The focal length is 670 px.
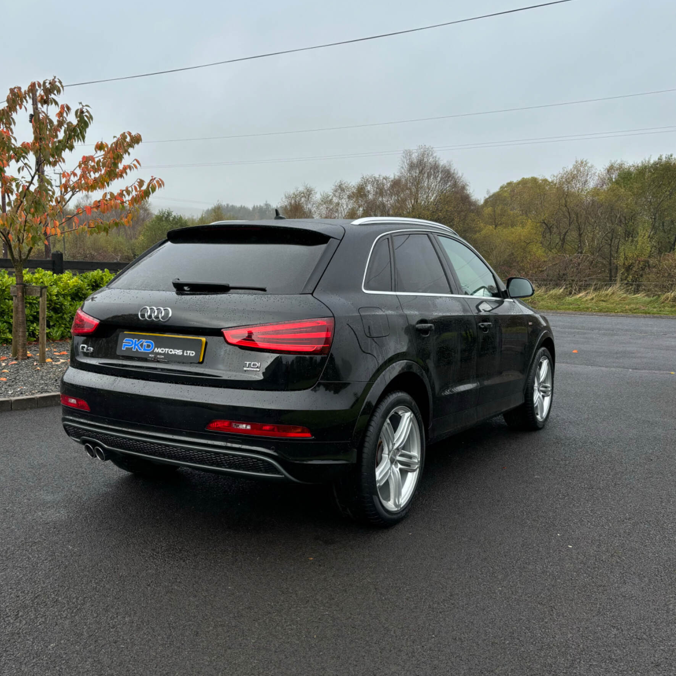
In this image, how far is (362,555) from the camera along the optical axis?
135 inches

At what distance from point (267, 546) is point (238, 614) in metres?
0.71

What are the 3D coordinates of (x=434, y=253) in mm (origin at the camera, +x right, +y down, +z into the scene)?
(667, -584, 4640)

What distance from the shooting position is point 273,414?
3.15 m

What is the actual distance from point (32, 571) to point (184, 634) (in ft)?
3.19

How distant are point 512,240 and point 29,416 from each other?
4219 cm

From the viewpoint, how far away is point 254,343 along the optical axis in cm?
319

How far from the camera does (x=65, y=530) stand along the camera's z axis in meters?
3.62

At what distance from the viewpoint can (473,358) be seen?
15.2 feet

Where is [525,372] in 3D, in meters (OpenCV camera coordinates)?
(1.59, 0.29, 5.72)

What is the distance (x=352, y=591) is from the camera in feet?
9.98

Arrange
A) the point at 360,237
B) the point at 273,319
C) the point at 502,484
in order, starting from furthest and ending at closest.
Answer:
the point at 502,484 > the point at 360,237 > the point at 273,319

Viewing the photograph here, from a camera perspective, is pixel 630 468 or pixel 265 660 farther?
pixel 630 468

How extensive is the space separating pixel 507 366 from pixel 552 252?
41.4 metres

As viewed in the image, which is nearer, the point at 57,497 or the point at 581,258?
the point at 57,497

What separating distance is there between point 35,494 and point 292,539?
1.74 m

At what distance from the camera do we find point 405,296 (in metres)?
3.98

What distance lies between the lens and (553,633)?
270 cm

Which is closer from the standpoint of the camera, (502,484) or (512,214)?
(502,484)

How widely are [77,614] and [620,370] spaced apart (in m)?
9.46

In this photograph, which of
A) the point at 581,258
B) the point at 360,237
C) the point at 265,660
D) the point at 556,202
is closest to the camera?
the point at 265,660

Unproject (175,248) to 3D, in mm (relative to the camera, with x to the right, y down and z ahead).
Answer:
(-976, -535, 3991)

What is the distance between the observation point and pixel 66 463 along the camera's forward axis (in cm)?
485
